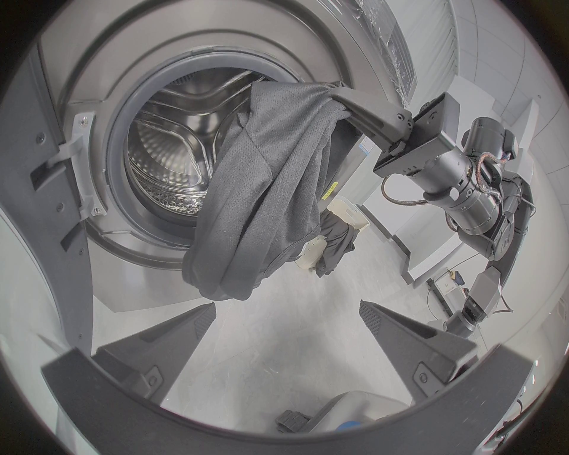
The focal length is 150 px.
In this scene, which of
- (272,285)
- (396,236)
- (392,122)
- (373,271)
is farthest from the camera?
(396,236)

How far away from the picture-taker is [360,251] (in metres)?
1.364

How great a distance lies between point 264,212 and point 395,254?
2419 mm

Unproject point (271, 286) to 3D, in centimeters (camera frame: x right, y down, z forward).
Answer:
(-5.3, 27.1, 67.2)

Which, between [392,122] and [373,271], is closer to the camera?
[392,122]

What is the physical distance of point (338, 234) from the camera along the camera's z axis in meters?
0.611

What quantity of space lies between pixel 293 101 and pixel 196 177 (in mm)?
482

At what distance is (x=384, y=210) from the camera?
216.2 cm

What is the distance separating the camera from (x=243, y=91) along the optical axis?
1.098 feet

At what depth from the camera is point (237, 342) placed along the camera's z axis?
437 mm

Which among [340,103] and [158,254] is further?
[158,254]

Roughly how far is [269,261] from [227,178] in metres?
0.106

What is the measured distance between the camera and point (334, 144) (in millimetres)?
154

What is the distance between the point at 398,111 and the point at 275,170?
0.121 meters

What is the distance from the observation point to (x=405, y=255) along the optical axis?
2.106 m

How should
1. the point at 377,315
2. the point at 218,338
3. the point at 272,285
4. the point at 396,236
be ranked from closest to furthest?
the point at 377,315
the point at 218,338
the point at 272,285
the point at 396,236

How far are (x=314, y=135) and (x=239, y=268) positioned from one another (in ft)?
0.474

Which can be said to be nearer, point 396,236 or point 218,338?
point 218,338

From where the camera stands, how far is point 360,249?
139.5 centimetres

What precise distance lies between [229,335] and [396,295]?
1422 mm

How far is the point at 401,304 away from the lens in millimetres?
1091

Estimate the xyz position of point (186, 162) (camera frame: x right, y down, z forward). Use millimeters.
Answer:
(-305, -203, 415)

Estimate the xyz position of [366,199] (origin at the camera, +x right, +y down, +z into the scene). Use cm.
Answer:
(136.5, -45.1, 232.5)
